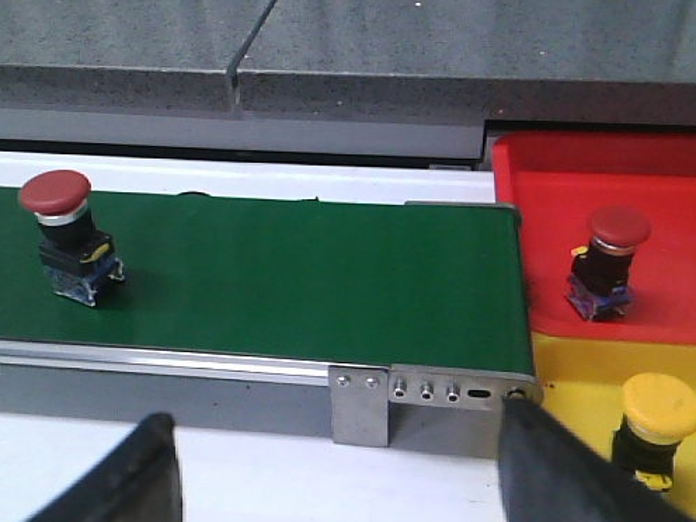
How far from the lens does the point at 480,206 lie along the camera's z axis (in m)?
0.48

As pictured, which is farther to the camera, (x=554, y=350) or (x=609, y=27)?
(x=609, y=27)

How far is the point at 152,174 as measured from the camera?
0.65 metres

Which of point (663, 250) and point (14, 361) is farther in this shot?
point (663, 250)

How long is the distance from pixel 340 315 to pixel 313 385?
0.144ft

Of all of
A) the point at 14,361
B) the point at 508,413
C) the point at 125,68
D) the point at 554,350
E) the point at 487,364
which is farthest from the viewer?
the point at 125,68

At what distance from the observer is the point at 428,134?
62.9 centimetres

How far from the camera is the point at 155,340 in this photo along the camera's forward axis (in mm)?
392

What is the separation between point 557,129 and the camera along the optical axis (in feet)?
2.01

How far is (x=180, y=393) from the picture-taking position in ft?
1.48

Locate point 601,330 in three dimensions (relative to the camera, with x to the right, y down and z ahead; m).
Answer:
(0.158, 0.043, 0.437)

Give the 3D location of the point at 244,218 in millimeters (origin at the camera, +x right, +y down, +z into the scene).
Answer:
(-71, -30, 477)

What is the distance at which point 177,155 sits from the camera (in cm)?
67.8

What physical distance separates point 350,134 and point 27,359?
35.0cm

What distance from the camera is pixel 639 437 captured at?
13.58 inches

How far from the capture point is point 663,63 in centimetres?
58.2

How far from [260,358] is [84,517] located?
0.994 ft

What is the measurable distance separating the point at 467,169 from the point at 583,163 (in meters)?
0.10

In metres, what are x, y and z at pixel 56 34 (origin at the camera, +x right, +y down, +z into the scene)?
(-0.283, -0.220, 0.673)

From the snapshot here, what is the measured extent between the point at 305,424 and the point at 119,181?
0.33m

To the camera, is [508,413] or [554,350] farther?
[554,350]

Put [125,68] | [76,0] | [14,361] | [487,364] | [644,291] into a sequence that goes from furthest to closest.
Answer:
[76,0], [125,68], [644,291], [14,361], [487,364]

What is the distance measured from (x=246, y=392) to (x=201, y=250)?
0.10 m
